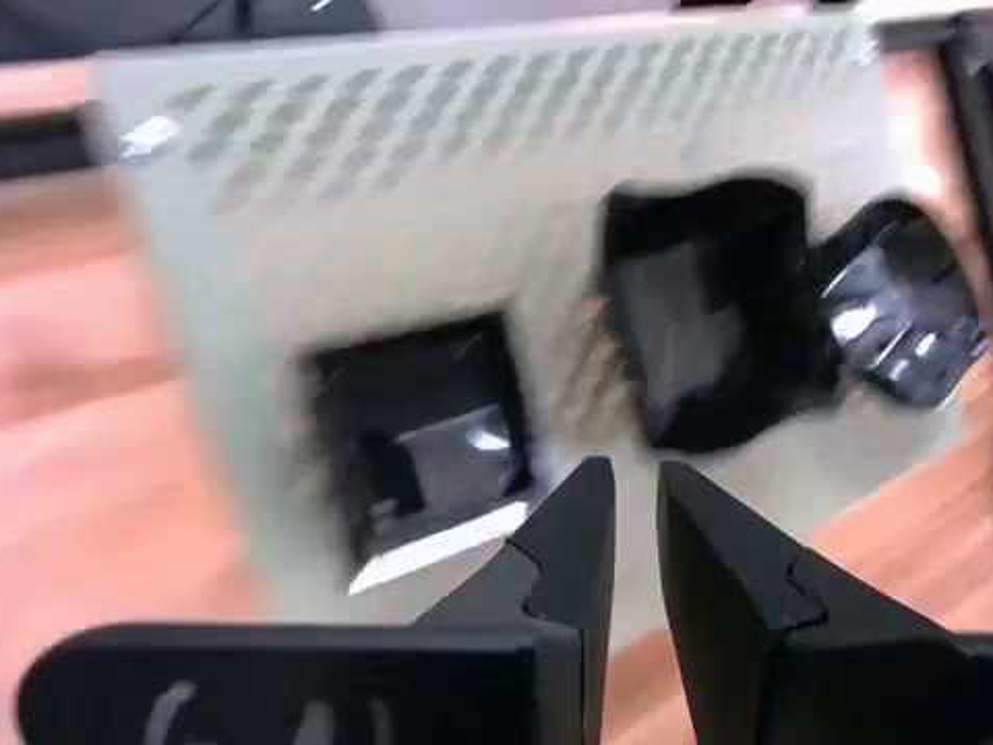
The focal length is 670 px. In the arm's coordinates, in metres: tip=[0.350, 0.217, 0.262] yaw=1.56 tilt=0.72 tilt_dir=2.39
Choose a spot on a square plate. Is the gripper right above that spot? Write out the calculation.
Square plate: at (420, 443)
Where the gripper would land: (445, 491)
Gap right in the image ≈ -0.008 m
Gap up in the image ≈ 0.014 m
Image right, in the arm's axes = (cos(yaw), sin(yaw)) = (cos(1.56), sin(1.56)) = (0.011, 1.000)
Image up, in the arm's axes = (-sin(yaw), cos(yaw)) = (-1.000, 0.011)
Move = gap right × image right + gap up × image up = -0.008 × (0.011, 1.000) + 0.014 × (-1.000, 0.011) = (-0.014, -0.008) m
Goal = tip + move = (0.350, 0.217) + (-0.014, -0.008) = (0.336, 0.209) m
Length of the move = √((-0.014)² + (-0.008)²) = 0.016 m
Lined up (within 0.02 m)? 0.016 < 0.02, so yes
